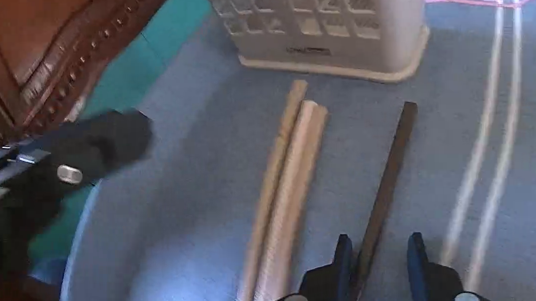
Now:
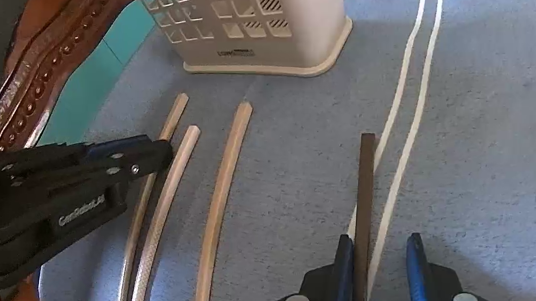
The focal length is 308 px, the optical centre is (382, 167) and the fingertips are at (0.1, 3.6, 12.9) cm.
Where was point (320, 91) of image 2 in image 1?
[404, 100]
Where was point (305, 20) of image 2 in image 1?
[395, 22]
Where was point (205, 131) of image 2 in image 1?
[273, 132]
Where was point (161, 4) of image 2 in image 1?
out of view
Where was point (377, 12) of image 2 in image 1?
[454, 21]
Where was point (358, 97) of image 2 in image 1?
[444, 110]
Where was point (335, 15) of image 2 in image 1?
[419, 20]
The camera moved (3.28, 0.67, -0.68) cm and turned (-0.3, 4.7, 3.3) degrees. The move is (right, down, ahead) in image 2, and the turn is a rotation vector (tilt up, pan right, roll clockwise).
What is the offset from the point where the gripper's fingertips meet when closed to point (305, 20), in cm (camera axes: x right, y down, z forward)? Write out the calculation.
In image 1: (395, 22)
Lens distortion: too large to triangulate
Depth by eye ~ 15.2 cm
Right of the camera ~ -4.3 cm
Down from the camera ~ -8.1 cm
Offset = (right, down, depth) - fingertips = (-4.3, -8.1, 15.2) - (0.1, 3.6, 12.9) = (-4.4, -11.7, 2.3) cm
Is that point where the fingertips would close? no
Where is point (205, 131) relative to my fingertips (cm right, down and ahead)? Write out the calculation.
In image 1: (273, 132)
Lens distortion: too large to triangulate
Depth by eye ~ 16.7 cm
Right of the camera ~ -11.0 cm
Down from the camera ~ -2.3 cm
Offset = (right, down, depth) - fingertips = (-11.0, -2.3, 16.7) - (0.1, 3.6, 12.9) = (-11.1, -5.9, 3.8) cm
Is that point where the fingertips would close? no
